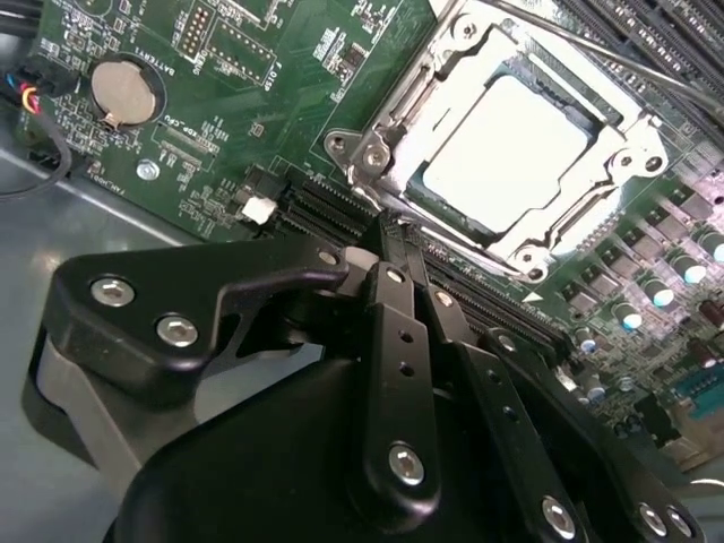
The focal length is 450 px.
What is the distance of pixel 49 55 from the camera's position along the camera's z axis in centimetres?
14.1

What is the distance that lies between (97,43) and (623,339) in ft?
0.760

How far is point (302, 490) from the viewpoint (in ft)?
0.196

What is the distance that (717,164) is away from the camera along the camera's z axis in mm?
153

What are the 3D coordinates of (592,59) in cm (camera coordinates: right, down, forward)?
(7.1, -6.4, 13.5)

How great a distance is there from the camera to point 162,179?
6.42 inches

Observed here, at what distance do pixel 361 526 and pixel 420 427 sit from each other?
1.7 cm

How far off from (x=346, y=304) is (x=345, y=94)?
73mm

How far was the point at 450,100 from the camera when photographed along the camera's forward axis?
0.452ft

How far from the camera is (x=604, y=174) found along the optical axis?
154 millimetres

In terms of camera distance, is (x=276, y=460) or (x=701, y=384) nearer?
(x=276, y=460)

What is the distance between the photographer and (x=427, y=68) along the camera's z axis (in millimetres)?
134

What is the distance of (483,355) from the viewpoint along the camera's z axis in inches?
3.92

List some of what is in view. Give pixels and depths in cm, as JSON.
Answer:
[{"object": "cpu cover", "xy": [611, 181], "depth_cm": 15.3}]

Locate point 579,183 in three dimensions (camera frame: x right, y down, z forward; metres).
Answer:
(0.075, -0.029, 0.153)

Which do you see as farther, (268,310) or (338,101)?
(338,101)

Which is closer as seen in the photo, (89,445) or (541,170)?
(89,445)

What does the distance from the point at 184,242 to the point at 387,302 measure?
102 millimetres
